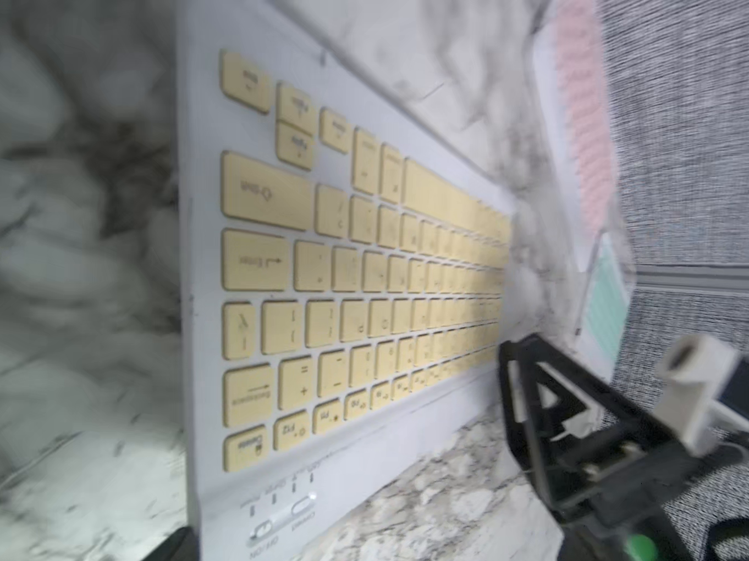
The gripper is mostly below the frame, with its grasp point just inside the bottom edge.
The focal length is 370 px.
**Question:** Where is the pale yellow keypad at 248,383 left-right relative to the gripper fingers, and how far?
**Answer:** Left by 43 millimetres

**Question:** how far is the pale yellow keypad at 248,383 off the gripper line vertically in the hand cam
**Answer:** Up by 18 millimetres

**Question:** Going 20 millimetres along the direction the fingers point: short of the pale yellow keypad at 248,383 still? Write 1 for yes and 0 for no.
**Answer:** 1

